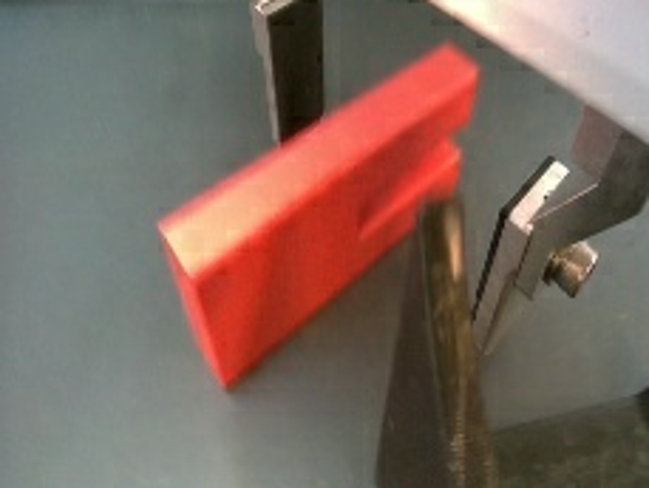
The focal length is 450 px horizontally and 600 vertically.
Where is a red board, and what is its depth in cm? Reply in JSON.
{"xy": [259, 253], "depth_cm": 11.0}
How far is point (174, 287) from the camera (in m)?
0.146
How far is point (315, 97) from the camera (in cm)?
16.8
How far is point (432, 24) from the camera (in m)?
0.230
